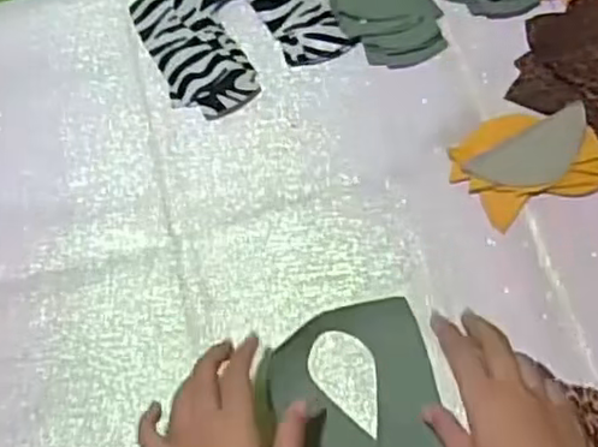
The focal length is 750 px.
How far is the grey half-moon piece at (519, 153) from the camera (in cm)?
57.8
